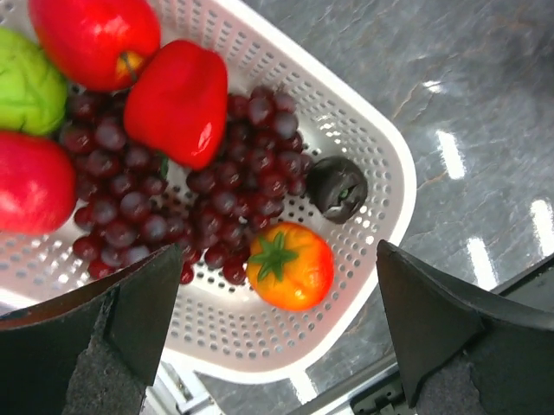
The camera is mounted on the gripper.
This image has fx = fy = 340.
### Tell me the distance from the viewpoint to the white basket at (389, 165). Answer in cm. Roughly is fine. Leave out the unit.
28

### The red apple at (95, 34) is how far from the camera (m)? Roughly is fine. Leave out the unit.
0.21

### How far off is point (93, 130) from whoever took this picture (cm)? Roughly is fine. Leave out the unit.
24

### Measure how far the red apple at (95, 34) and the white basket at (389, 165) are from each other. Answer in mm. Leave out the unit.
227

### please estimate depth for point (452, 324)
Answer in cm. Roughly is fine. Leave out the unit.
8

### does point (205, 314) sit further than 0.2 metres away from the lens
Yes

